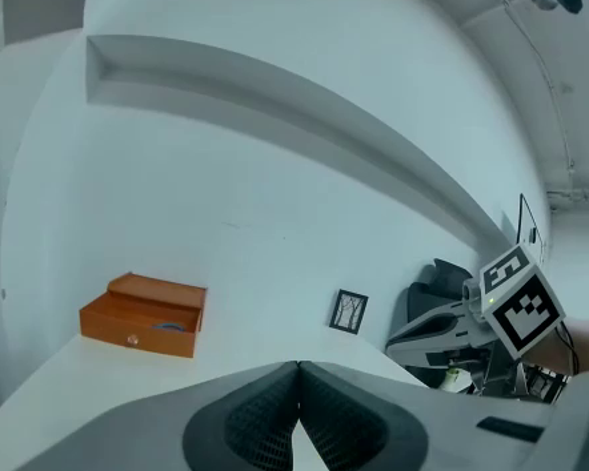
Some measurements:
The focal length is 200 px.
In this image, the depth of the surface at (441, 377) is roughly 82.8 cm.
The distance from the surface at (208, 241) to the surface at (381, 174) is 85.7 cm.
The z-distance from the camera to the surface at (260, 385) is 6.8 cm.
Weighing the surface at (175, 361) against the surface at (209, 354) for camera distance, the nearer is the surface at (175, 361).
